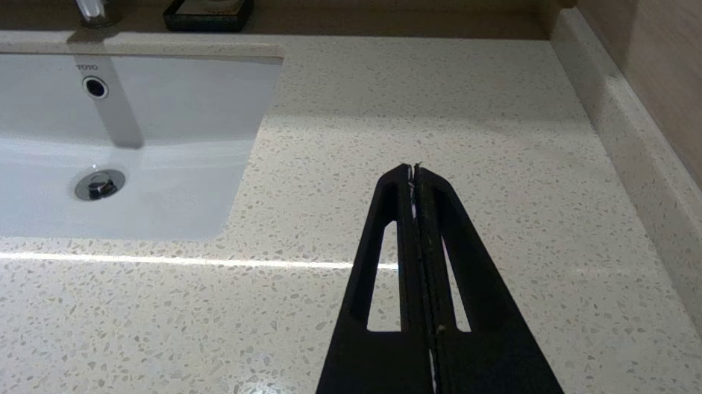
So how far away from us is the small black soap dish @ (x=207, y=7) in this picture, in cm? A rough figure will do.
about 58 cm
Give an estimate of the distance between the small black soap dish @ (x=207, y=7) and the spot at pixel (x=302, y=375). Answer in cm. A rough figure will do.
about 48 cm
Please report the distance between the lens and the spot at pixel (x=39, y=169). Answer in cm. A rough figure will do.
about 62 cm
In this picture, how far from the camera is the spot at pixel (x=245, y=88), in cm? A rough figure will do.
about 57 cm
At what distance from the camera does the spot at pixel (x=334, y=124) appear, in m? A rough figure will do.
about 0.42 m
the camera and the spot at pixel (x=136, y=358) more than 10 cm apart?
yes
